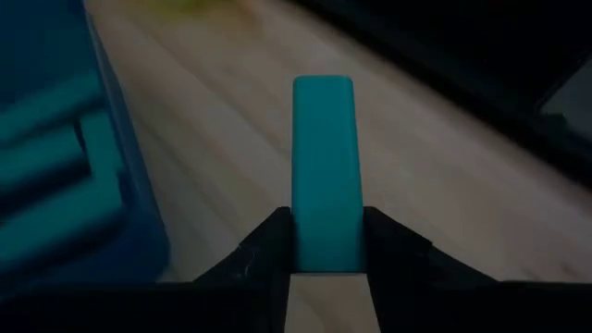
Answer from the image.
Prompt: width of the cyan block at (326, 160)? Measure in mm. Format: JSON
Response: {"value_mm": 23}

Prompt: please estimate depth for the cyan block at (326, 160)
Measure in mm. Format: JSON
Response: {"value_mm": 107}

